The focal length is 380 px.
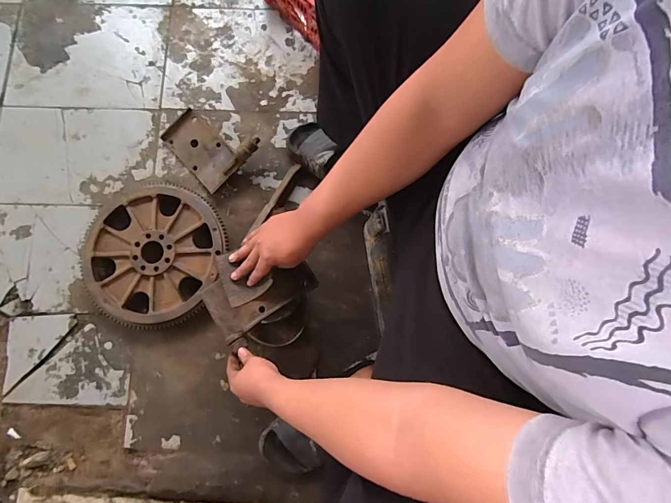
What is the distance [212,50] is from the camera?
3.005 feet

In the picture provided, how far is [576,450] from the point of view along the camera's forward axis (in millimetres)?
243

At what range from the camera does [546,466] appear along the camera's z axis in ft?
0.81

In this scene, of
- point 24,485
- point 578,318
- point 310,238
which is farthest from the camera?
point 24,485

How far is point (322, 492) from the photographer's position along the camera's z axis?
2.445 feet

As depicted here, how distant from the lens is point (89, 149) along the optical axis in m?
0.84

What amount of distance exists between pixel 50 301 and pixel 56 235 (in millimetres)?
148

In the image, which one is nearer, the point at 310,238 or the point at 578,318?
the point at 578,318

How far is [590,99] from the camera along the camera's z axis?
262mm

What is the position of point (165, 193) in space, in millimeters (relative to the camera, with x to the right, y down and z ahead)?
(-377, -129, 805)

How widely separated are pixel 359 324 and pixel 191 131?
0.58 metres

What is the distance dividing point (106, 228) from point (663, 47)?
0.86m

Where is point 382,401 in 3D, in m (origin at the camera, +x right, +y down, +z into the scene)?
(0.044, 0.147, 0.384)

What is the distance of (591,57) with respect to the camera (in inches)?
10.18

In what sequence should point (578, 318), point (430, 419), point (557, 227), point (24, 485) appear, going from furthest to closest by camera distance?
point (24, 485)
point (430, 419)
point (557, 227)
point (578, 318)

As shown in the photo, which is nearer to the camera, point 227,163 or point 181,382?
point 181,382

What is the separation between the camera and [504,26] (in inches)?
12.54

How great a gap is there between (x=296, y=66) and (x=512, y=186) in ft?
2.45

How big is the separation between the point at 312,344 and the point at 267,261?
288mm

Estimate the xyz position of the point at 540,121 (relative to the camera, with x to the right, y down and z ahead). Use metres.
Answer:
(0.149, -0.097, 0.302)

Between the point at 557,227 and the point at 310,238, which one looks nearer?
the point at 557,227

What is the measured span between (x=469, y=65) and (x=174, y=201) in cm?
63.8

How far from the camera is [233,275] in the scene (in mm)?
657
